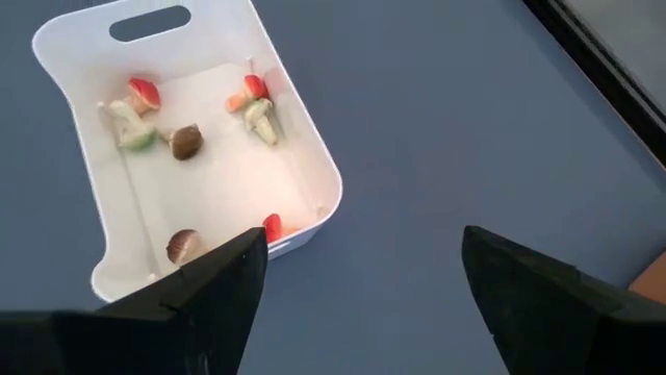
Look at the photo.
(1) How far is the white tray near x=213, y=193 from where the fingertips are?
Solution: 18.7 centimeters
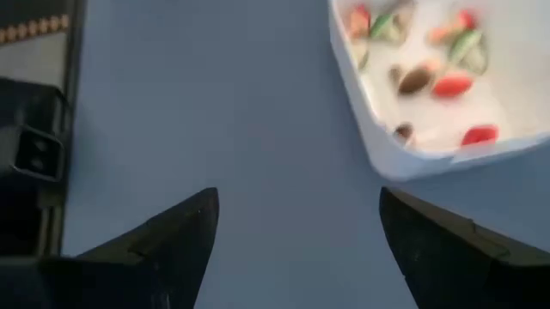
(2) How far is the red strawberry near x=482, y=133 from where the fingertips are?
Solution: 19.0 centimeters
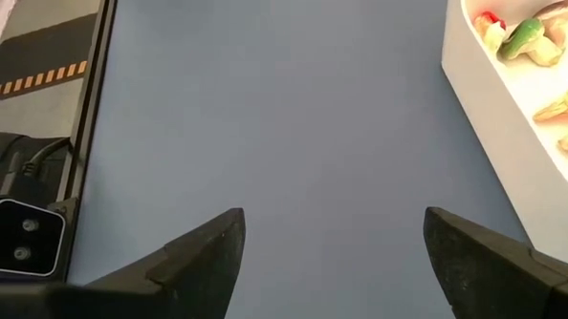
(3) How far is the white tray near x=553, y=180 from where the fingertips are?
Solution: 9.9 centimeters
